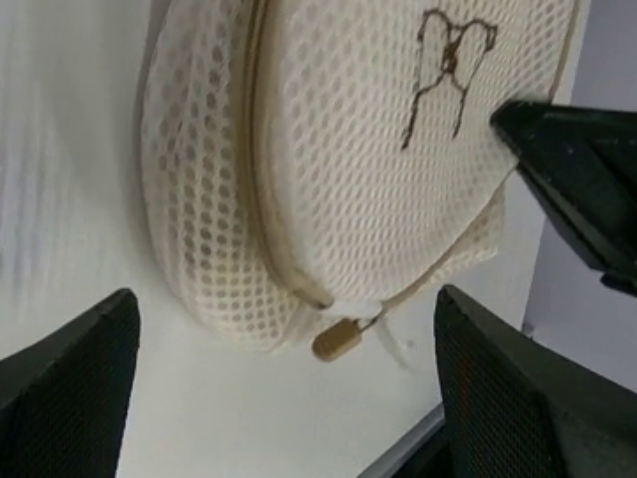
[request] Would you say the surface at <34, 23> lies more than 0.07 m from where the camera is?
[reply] yep
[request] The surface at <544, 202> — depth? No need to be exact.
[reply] 0.28 m
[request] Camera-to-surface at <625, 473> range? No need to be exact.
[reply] 0.07 m
